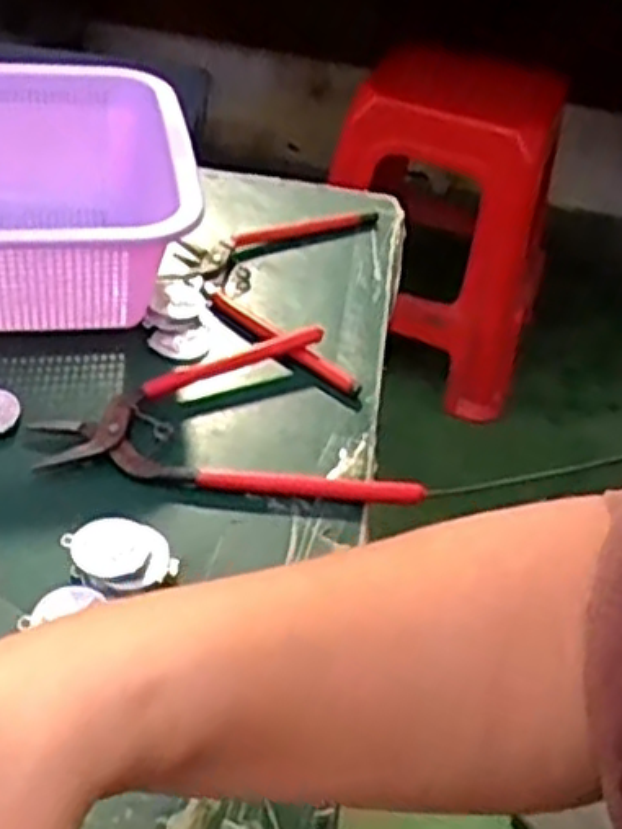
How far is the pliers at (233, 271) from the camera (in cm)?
54.8
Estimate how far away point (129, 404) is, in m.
0.453
